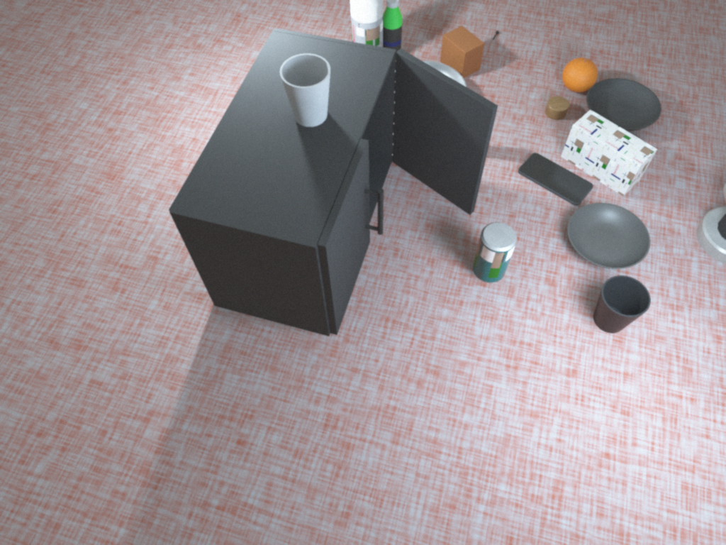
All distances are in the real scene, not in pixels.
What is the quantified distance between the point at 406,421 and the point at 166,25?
126.1 centimetres

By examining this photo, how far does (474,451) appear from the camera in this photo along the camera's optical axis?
1.033 m

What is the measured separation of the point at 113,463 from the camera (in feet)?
3.394

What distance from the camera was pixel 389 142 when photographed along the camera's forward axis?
1316 mm

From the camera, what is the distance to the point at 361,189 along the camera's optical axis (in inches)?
41.21

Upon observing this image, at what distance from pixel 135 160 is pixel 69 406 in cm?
58.8

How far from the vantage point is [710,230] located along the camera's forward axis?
1220mm

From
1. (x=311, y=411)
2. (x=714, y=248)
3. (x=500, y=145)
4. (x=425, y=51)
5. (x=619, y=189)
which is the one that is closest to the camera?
(x=311, y=411)

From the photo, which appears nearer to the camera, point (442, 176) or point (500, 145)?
point (442, 176)

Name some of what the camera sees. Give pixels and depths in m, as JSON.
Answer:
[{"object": "cylinder", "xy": [556, 108], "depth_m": 1.415}, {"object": "bowl", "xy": [608, 235], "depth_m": 1.255}]

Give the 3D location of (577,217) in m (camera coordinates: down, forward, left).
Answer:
(-0.114, 1.257, -0.447)

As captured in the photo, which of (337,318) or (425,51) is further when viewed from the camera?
(425,51)

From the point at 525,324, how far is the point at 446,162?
36.0 centimetres

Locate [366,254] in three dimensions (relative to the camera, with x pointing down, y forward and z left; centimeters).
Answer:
(-3.7, 124.7, -0.8)

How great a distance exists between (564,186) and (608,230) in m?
0.137

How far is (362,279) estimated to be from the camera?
1.216 m

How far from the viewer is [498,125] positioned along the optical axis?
1.430 metres

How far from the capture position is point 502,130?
4.664 feet
